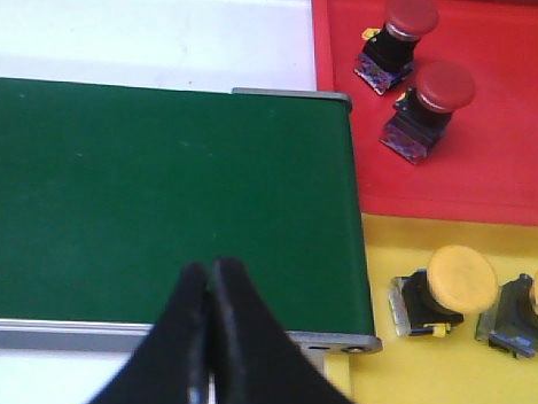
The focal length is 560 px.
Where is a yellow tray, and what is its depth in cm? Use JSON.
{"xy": [450, 387], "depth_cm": 34.3}
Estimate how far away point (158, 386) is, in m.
0.070
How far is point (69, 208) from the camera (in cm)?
31.5
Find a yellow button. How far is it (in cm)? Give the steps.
Location: (462, 281)
Edge pixels: (428, 279), (496, 279)
Size in the image = 496 - 428 = 68 px
Real size ~ 3.6 cm
Depth = focal length * real size / size in the image = 560 * 3.6 / 68 = 29.6 cm
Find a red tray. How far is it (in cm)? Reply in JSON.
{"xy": [504, 166], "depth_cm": 42.2}
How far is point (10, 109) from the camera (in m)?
0.343
